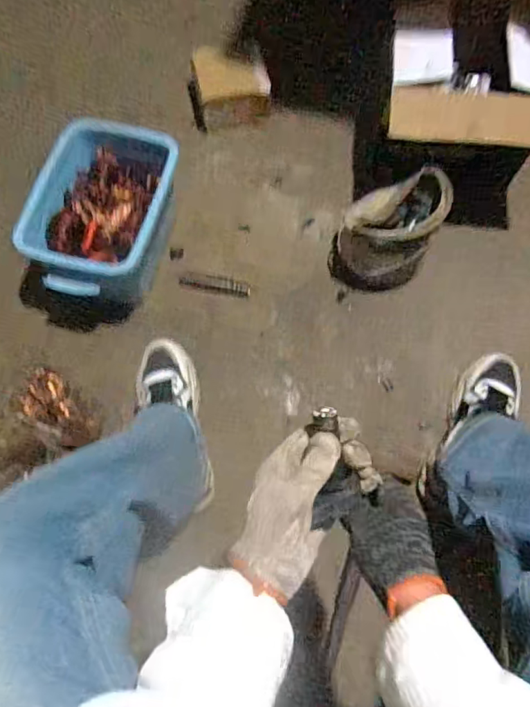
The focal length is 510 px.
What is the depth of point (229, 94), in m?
0.967
